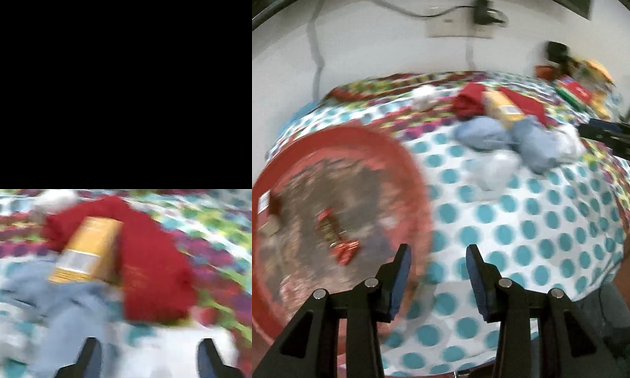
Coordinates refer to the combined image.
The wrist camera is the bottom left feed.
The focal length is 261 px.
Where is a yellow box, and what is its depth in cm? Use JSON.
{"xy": [86, 253], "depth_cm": 21.4}
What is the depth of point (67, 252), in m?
0.215
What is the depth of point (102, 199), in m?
0.278
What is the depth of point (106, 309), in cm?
18.7
